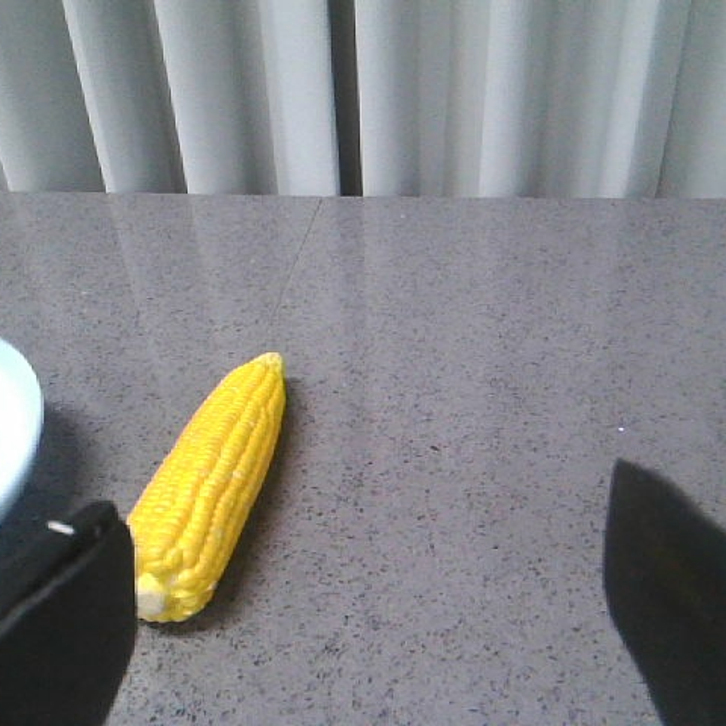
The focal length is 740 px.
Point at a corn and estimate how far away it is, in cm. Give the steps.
Position in the image: (188, 518)
Edge pixels: (162, 464), (252, 505)
Size in pixels = sqrt((252 - 162)^2 + (505 - 464)^2) = 99 px
Physical size: about 4.5 cm
Depth = focal length * physical size / size in pixels = 740 * 4.5 / 99 = 33.6 cm
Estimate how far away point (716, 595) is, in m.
0.085
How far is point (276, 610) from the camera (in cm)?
33.3
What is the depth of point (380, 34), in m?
0.654
